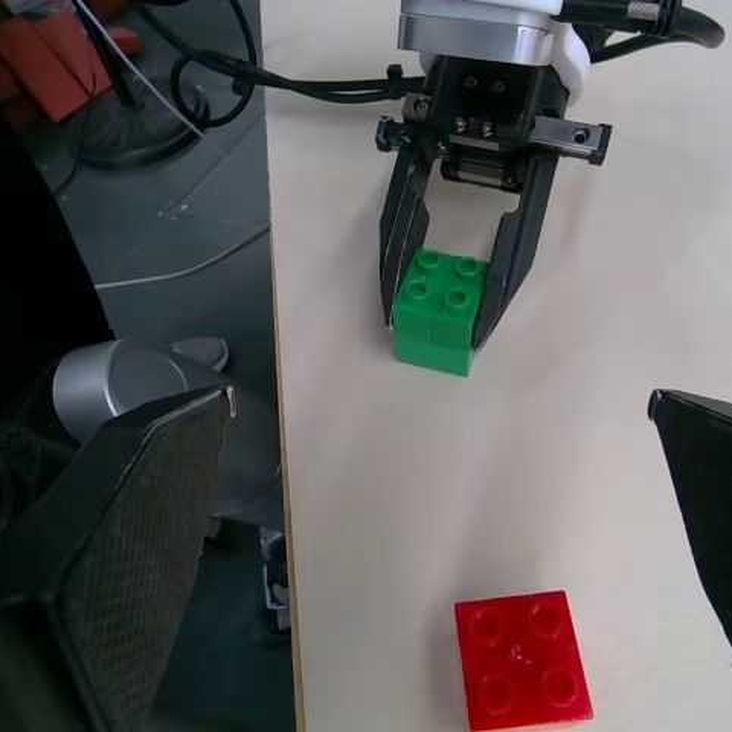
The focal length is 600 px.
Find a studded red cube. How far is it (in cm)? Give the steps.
Location: (520, 651)
Edges: (462, 669), (578, 654)
Span in pixels = √((578 - 462)² + (669 - 654)²) = 117 px
Actual span ≈ 3.1 cm
Depth = focal length × actual span / span in pixels = 600 × 3.1 / 117 = 15.9 cm
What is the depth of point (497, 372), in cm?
24.5
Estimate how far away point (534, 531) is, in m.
0.206
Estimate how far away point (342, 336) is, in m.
0.265
